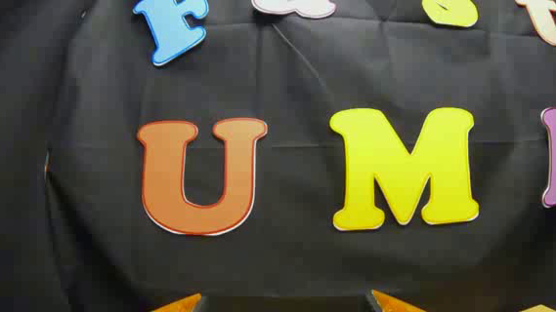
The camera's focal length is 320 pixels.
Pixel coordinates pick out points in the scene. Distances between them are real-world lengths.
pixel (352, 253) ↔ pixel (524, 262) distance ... 0.441 metres
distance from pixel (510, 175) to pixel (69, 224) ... 1.020 metres
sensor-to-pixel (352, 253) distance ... 0.582 metres
